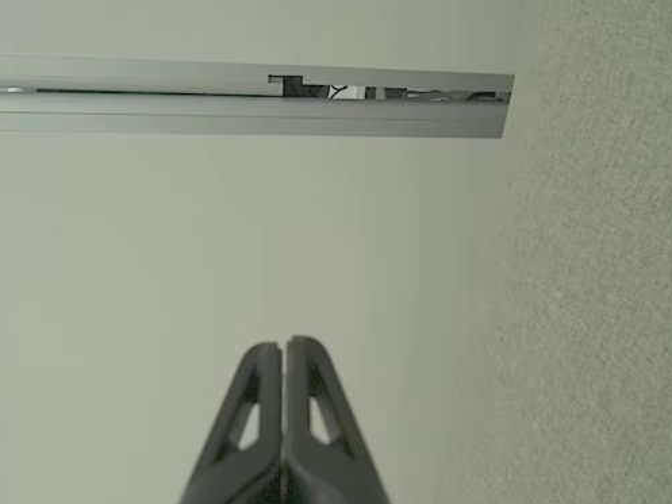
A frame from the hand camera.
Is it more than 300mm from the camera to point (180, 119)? Yes
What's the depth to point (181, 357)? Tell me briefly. Approximately 669mm.
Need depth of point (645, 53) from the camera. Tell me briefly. Depth: 246mm.
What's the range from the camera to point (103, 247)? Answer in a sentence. I'd estimate 614mm.
